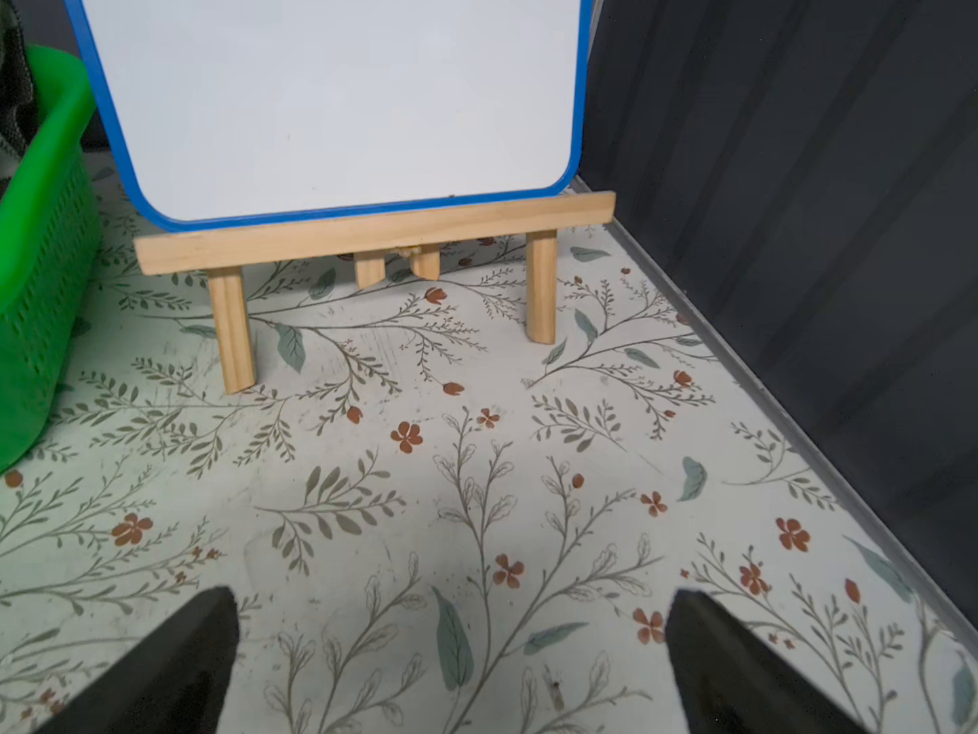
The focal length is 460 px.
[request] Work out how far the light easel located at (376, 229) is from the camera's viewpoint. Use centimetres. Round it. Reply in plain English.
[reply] From the lens, the light easel located at (376, 229) is about 21cm away.
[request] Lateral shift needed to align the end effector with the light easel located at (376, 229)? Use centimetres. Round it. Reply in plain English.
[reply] To line the gripper up with the light easel located at (376, 229), it needs to move 4cm to the left.
